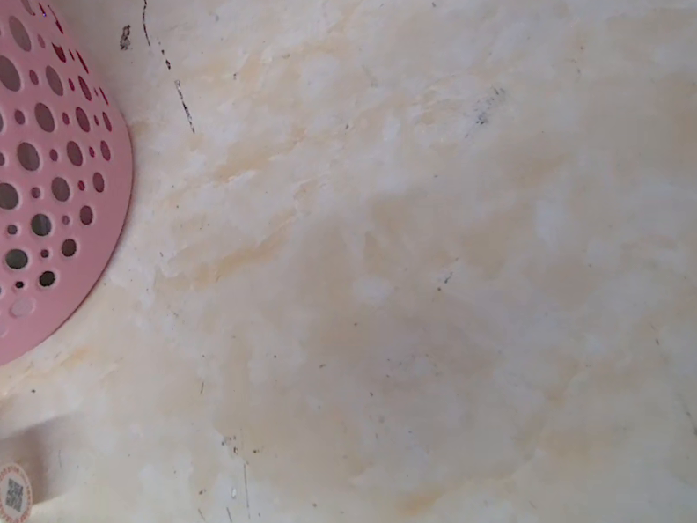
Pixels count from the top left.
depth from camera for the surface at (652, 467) Roughly 9.7in.
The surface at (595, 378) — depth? Roughly 10.3in.
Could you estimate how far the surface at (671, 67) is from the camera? Roughly 12.4in.
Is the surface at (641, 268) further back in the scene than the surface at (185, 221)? No.
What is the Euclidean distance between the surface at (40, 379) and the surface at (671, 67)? Roughly 13.3in.
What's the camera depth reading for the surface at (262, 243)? Roughly 12.1in.
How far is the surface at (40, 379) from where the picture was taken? Roughly 11.5in.
